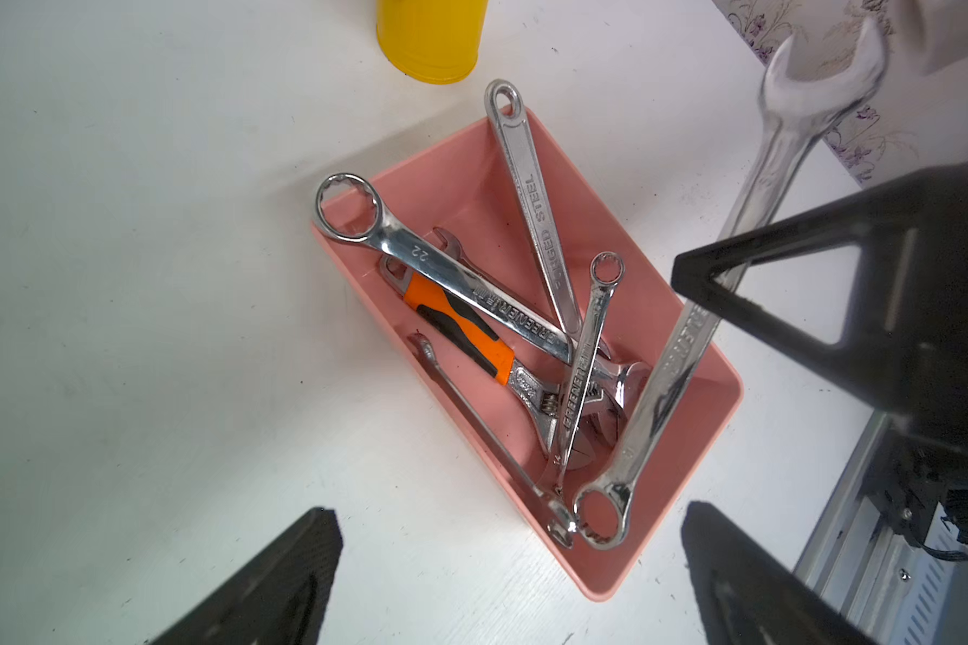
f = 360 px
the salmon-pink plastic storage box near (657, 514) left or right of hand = right
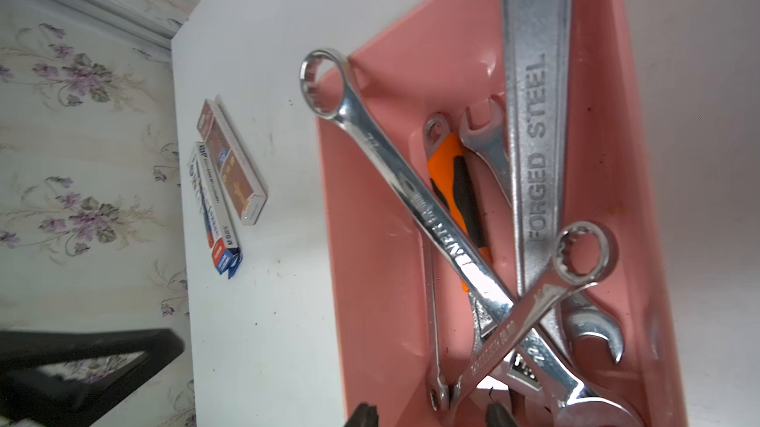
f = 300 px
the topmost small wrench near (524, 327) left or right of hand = right
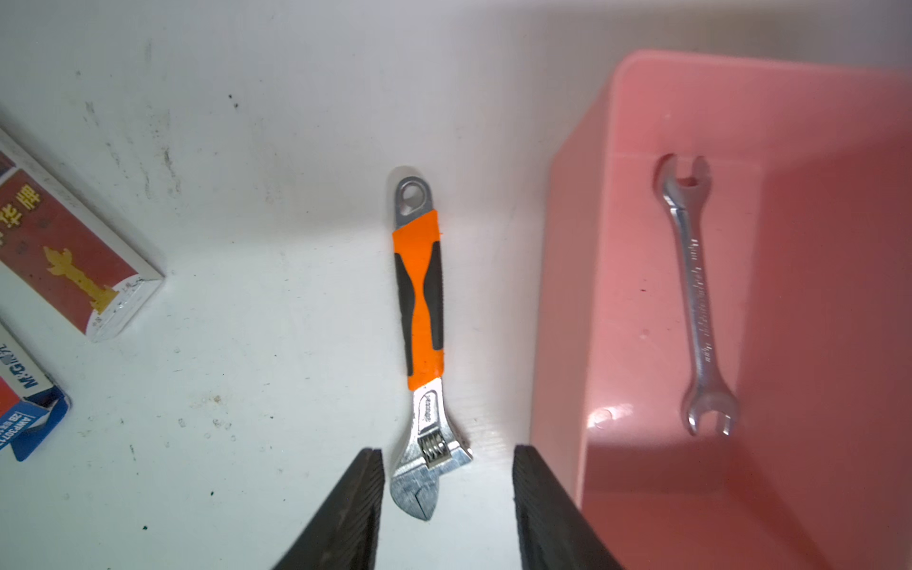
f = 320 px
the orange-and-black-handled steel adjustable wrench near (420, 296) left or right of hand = left
